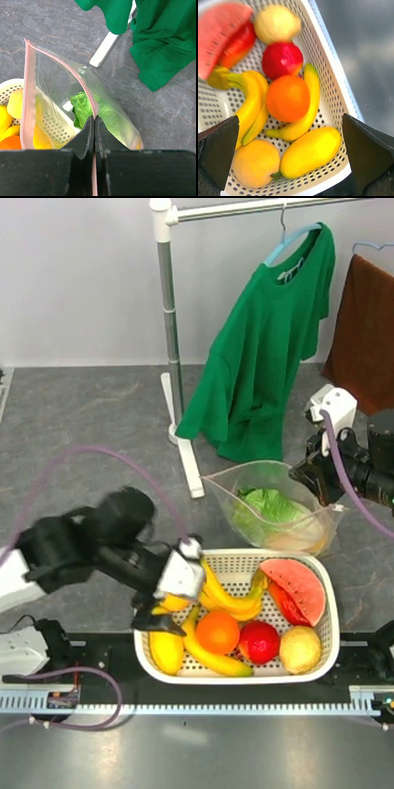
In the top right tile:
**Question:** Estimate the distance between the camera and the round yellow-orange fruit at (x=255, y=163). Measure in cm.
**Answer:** About 27.8 centimetres from the camera.

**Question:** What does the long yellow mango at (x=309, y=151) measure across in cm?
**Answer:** Just about 5.8 centimetres.

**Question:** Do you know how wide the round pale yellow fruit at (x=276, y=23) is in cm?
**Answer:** Around 7.5 centimetres, I'd say.

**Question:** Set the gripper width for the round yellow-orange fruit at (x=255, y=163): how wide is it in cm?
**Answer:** Approximately 7.8 centimetres.

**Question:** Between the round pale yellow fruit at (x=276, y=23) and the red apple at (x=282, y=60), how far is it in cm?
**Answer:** approx 7.1 centimetres

